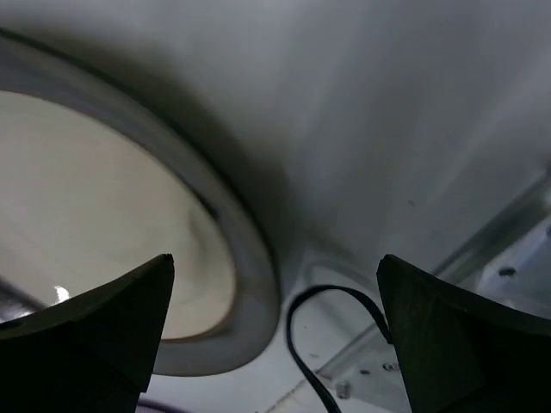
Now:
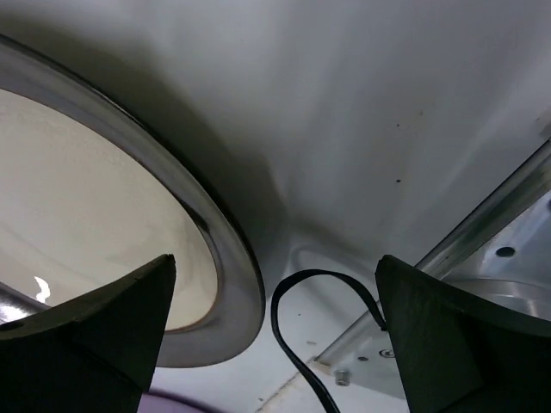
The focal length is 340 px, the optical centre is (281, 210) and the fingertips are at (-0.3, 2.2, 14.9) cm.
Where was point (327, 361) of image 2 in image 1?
[329, 374]
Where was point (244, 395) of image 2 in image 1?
[242, 407]
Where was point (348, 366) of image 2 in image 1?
[349, 379]
